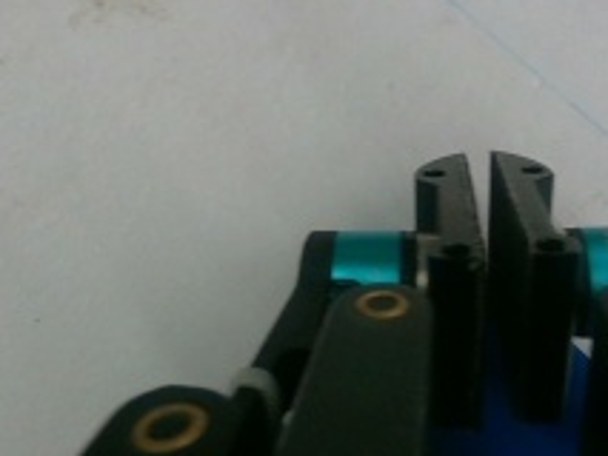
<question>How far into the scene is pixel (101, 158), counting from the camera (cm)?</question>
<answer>13</answer>
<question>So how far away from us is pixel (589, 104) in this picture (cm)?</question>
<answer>12</answer>
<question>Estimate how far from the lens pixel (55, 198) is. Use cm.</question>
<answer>12</answer>
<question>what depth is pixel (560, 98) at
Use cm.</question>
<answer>12</answer>
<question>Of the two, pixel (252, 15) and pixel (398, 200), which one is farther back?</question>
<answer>pixel (252, 15)</answer>
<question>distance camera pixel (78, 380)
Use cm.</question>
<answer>11</answer>
